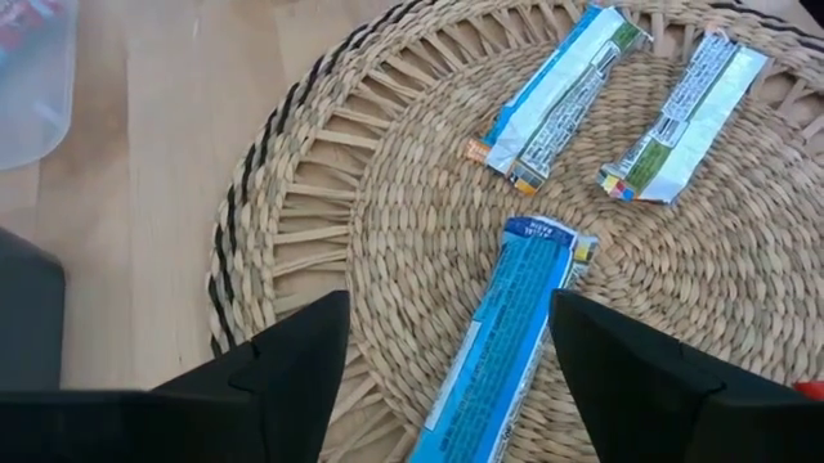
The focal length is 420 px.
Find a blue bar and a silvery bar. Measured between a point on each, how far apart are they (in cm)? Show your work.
Blue bar: pixel (507, 320), depth ~ 17.0 cm
Silvery bar: pixel (681, 116), depth ~ 19.9 cm
Gap in the image plane ~ 13.0 cm
Depth gap = 19.9 - 17.0 = 2.9 cm
Straight-line distance = sqrt(gap in the image plane**2 + depth gap**2) = sqrt(13.0**2 + 2.9**2) = 13.3 cm
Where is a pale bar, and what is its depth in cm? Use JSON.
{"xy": [559, 89], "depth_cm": 21.1}
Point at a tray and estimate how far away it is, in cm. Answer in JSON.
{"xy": [296, 257], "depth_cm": 20.5}
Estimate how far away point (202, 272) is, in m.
0.21
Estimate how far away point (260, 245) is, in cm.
20.7
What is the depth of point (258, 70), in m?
0.26
